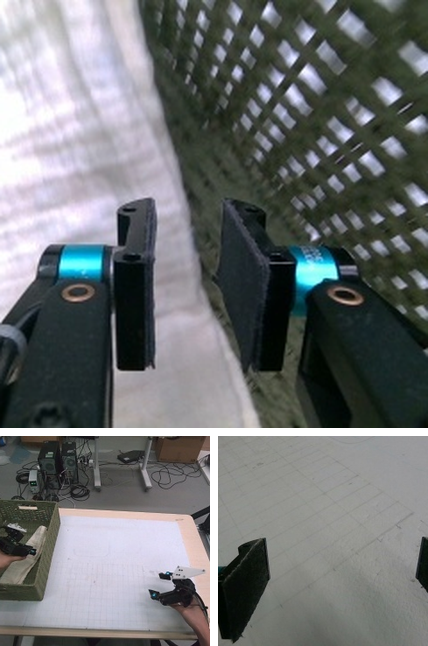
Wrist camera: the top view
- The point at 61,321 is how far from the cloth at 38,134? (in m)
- Around 0.084m
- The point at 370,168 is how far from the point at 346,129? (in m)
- Around 0.013m
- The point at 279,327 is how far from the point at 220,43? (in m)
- Around 0.103m
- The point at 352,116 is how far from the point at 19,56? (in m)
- Around 0.103m
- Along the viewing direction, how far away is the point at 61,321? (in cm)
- Around 6.0cm
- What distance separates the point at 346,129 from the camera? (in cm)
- Around 11.8cm
